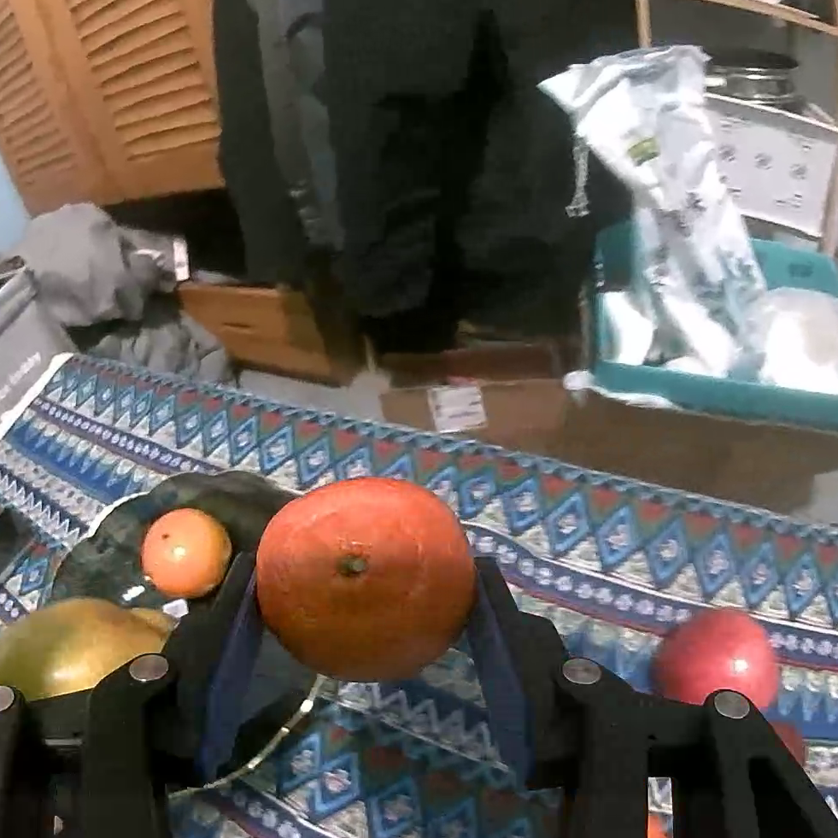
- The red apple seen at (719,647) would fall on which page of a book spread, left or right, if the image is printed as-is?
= right
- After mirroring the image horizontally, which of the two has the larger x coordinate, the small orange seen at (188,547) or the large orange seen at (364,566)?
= the small orange
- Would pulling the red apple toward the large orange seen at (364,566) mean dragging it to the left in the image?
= yes
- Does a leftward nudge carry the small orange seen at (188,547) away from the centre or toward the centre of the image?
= away from the centre
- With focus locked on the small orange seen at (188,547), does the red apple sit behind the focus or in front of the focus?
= in front of the focus
